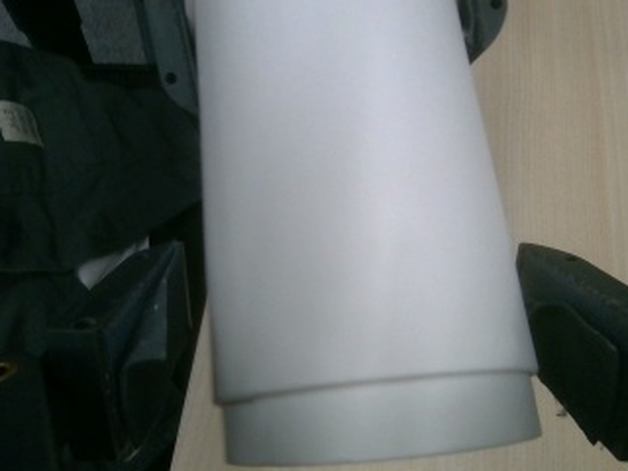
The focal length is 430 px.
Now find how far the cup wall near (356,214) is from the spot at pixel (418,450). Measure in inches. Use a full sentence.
The distance of the spot at pixel (418,450) from the cup wall near (356,214) is about 1.4 in.
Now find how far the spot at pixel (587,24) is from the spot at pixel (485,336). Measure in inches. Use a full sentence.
The distance of the spot at pixel (485,336) from the spot at pixel (587,24) is about 10.1 in.
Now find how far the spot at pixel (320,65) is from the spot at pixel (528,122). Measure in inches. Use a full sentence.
The distance of the spot at pixel (528,122) from the spot at pixel (320,65) is about 7.3 in.
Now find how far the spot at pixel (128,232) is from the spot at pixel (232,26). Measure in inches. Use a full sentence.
The distance of the spot at pixel (232,26) from the spot at pixel (128,232) is about 8.5 in.
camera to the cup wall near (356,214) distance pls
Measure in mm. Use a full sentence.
The z-distance from the camera to the cup wall near (356,214) is 69 mm.
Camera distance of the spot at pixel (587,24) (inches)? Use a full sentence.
In this image, the depth of the spot at pixel (587,24) is roughly 9.5 in.
